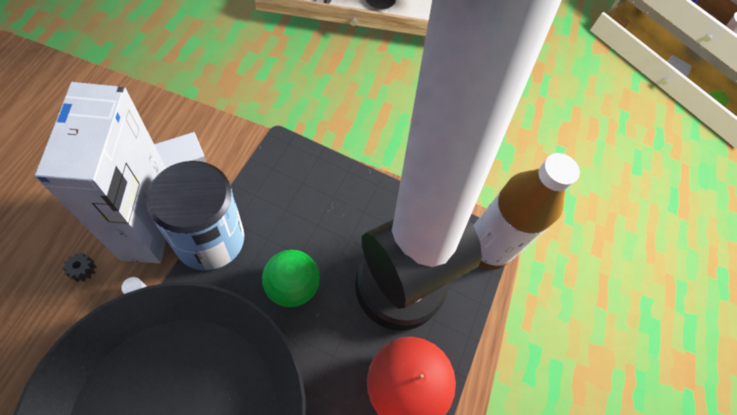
The can @ (x=196, y=214) lies at roughly 16.5 inches from the camera.
Between the ball @ (x=290, y=278) and the box @ (x=104, y=170), the one lying at greater depth is the ball.
The range from the camera to the gear @ (x=79, y=267) is 19.4 inches.
Between the surface at (x=51, y=403) and the surface at (x=76, y=149), the greater distance from the camera belongs to the surface at (x=51, y=403).
The camera's distance to the surface at (x=622, y=65) comes out to 77.1 inches.
The surface at (x=381, y=333) appears at a camera distance of 19.8 inches.
